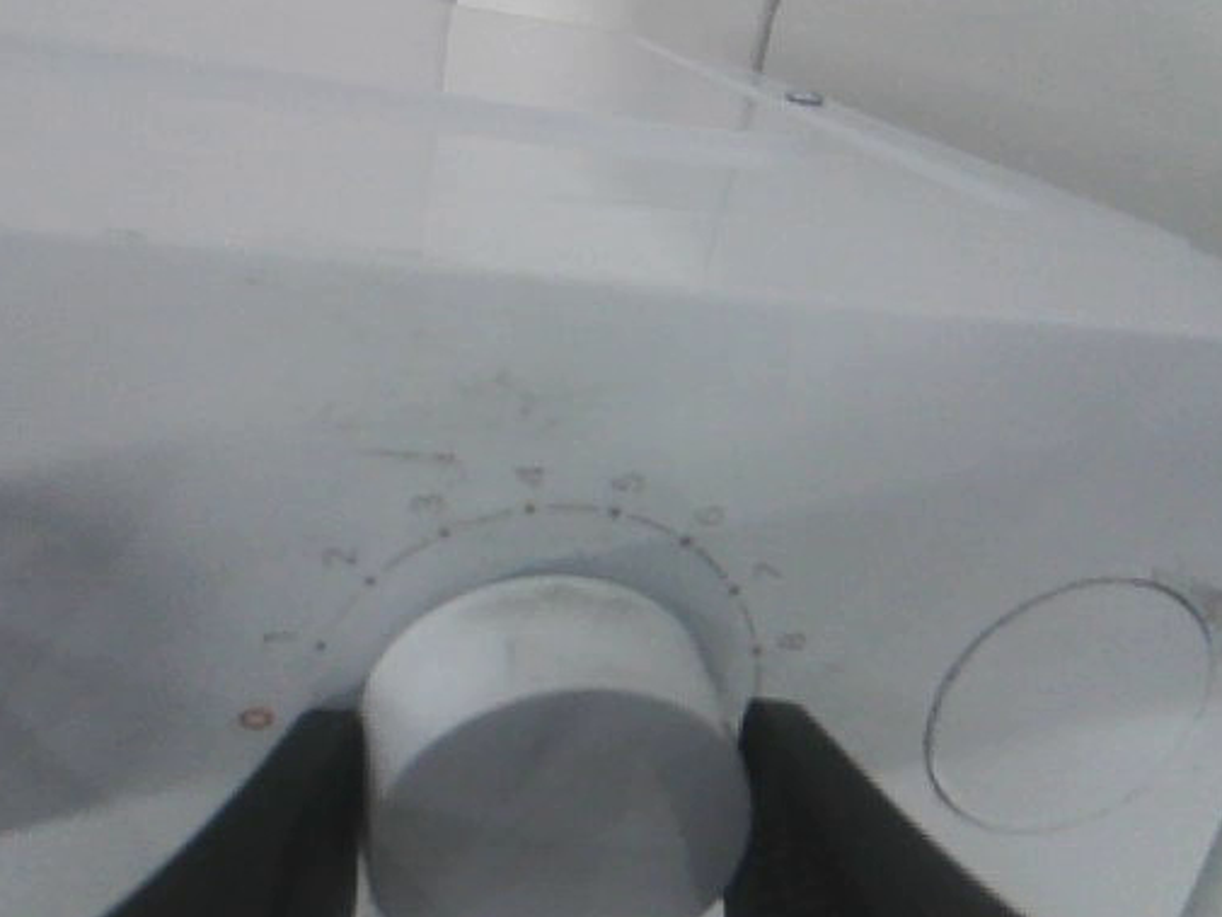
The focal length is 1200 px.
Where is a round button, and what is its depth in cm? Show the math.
Pixel: (1068, 705)
Edge pixels: (958, 814), (1177, 595)
Size in pixels = √((1177 − 958)² + (814 − 595)²) = 310 px
Actual size ≈ 3.3 cm
Depth = focal length × actual size / size in pixels = 1200 × 3.3 / 310 = 12.8 cm
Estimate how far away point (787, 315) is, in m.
0.10
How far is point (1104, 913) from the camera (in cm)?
15.0
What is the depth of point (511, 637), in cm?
10.1
